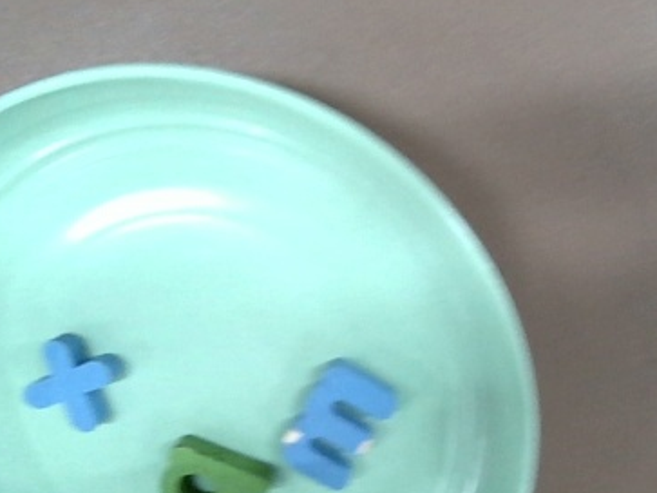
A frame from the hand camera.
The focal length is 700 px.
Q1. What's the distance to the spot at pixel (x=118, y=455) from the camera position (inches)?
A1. 8.9 in

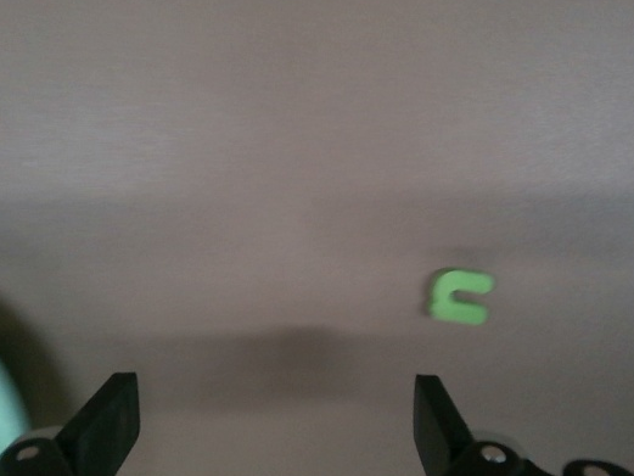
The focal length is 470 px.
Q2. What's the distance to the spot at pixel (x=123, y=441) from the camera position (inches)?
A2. 5.5 in

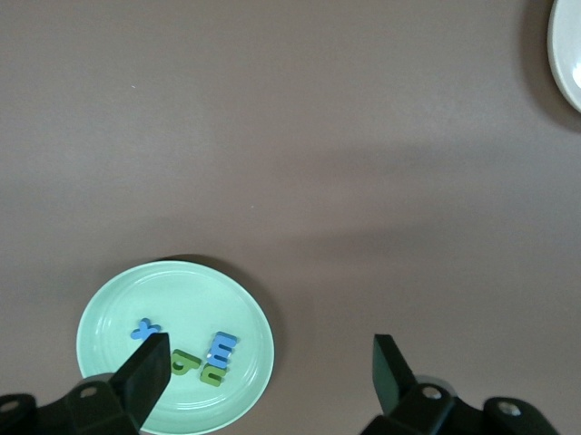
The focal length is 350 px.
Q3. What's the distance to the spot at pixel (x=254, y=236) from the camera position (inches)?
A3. 14.5 in

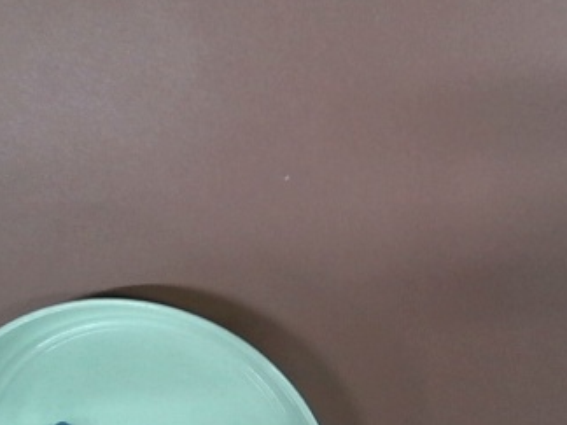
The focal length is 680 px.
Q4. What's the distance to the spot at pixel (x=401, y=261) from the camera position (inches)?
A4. 12.4 in

